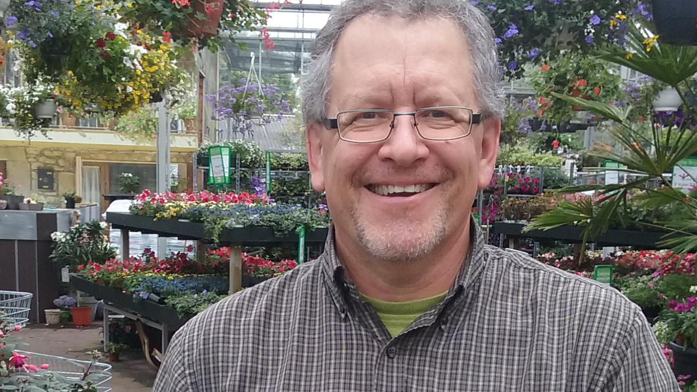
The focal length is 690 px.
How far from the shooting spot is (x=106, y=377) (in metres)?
2.70

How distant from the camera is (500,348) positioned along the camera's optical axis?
3.40 feet

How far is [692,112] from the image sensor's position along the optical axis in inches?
138

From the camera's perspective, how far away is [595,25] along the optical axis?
3.64 metres

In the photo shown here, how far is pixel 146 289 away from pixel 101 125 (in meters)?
10.0

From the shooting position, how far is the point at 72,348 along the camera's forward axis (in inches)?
265

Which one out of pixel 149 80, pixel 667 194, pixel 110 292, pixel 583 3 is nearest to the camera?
pixel 667 194

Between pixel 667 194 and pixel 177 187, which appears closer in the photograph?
pixel 667 194

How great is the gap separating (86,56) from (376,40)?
123 inches

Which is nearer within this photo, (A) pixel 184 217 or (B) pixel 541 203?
(A) pixel 184 217

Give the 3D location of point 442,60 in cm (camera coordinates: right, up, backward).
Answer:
(14, 20, -102)

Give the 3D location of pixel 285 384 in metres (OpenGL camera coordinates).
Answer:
(-0.10, -0.29, -1.05)

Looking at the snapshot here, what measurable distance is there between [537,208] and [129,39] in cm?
412

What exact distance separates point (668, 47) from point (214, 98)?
768 cm

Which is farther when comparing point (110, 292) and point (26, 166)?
point (26, 166)

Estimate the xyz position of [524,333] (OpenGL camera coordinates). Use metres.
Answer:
(0.26, -0.21, -1.04)

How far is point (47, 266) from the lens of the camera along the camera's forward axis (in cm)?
822

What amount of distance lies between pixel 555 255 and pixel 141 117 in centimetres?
901

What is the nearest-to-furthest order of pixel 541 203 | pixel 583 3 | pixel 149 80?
pixel 583 3
pixel 149 80
pixel 541 203

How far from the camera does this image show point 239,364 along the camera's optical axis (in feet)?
3.53

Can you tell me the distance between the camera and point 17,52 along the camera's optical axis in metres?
5.51

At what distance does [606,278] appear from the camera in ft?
12.0

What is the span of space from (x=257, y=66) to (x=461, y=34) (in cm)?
1530
